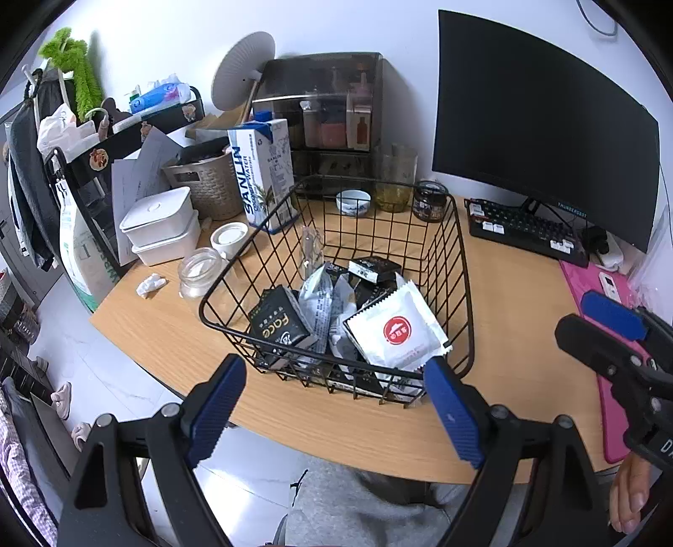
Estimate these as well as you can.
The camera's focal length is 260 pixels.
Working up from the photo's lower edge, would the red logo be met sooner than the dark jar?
yes

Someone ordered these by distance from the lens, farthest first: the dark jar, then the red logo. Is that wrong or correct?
correct

